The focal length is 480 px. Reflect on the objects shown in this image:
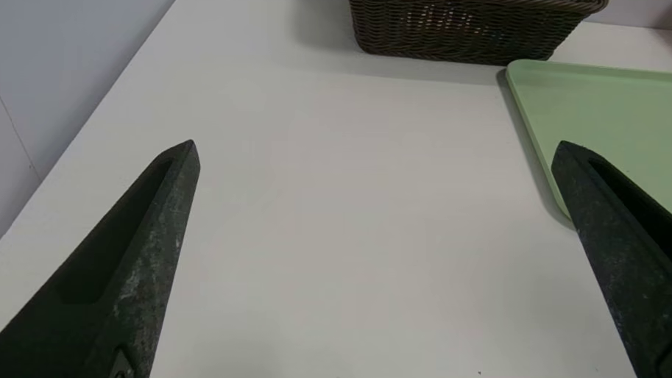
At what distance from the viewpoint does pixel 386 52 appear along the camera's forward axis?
0.55 metres

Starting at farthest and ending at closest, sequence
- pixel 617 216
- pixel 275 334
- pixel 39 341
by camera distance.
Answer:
pixel 275 334 > pixel 617 216 > pixel 39 341

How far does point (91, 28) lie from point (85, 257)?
0.46m

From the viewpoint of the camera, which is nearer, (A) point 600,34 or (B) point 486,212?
(B) point 486,212

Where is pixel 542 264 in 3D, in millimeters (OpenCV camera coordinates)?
(155, 57, 359)

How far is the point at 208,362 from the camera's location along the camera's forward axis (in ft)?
0.96

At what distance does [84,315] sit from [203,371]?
0.24m

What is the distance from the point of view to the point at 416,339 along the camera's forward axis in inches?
12.29

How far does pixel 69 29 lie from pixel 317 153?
0.826 ft

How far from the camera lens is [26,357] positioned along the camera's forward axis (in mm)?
65

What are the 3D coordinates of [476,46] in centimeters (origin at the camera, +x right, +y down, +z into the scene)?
(16.2, -16.4, 53.7)

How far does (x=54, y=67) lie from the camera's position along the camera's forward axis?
40.8 centimetres

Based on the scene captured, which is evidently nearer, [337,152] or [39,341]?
[39,341]

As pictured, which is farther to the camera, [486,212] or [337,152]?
[337,152]

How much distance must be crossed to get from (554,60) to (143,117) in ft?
1.59

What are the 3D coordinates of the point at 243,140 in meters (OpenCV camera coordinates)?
(-0.086, -0.045, 0.439)

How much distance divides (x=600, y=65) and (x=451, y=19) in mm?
222

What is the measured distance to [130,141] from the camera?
0.43 metres

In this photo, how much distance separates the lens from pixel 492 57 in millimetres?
553

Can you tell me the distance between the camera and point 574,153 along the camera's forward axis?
0.11 metres

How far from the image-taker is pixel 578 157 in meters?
0.11

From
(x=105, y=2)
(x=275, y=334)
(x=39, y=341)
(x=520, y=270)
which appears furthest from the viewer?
(x=105, y=2)

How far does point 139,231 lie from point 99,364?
0.99 inches
